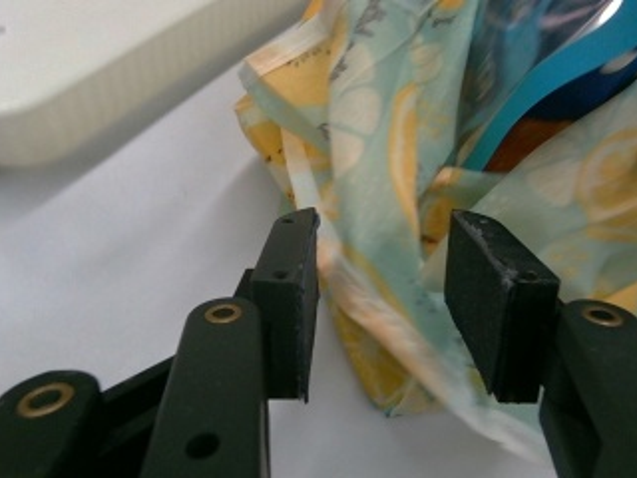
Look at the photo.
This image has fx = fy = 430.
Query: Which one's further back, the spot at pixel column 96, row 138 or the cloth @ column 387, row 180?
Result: the spot at pixel column 96, row 138
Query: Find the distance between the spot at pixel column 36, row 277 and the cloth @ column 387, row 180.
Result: 0.134 m
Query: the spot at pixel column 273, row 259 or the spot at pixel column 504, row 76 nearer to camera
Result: the spot at pixel column 273, row 259
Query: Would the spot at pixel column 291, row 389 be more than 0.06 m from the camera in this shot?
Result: yes
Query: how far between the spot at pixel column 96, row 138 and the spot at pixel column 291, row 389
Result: 0.166 m
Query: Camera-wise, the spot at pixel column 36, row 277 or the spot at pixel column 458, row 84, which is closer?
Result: the spot at pixel column 458, row 84
